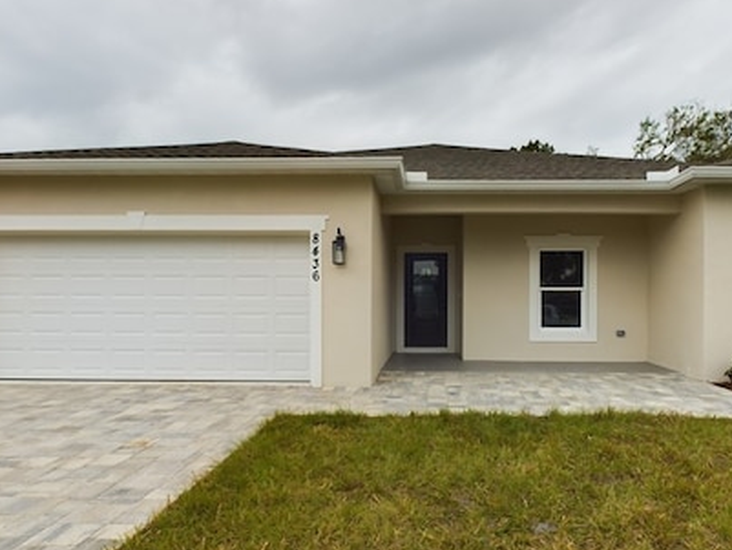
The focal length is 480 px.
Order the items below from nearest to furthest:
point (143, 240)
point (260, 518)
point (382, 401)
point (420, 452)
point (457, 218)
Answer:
point (260, 518), point (420, 452), point (382, 401), point (143, 240), point (457, 218)

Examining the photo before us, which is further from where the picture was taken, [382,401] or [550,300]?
[550,300]

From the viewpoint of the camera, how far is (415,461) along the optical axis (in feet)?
12.7

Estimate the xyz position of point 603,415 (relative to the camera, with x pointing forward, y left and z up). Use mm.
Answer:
(4831, -2484, -1447)

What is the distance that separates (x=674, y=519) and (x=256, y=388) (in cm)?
501

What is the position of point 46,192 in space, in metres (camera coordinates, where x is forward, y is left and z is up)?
(7.00, 4.27, 1.16)

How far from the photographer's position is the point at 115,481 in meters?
3.82

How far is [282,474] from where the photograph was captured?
3.73 meters

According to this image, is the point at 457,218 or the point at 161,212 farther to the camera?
the point at 457,218

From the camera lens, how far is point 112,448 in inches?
178

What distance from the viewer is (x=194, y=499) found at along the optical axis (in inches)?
131

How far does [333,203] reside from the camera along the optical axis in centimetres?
649

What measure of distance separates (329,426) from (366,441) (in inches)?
24.1

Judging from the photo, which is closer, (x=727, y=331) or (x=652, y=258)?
(x=727, y=331)

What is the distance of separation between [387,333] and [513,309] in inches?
88.6

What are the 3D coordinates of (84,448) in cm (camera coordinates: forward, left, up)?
(456, 236, -145)

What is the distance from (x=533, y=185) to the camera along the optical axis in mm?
6845

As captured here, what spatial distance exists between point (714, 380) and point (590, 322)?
2111 millimetres

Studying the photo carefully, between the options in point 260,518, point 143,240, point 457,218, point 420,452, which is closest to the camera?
point 260,518

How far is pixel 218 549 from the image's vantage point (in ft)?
8.90

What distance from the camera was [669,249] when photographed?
7125 millimetres

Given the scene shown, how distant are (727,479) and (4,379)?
8480 mm

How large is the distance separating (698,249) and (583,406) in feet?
10.1
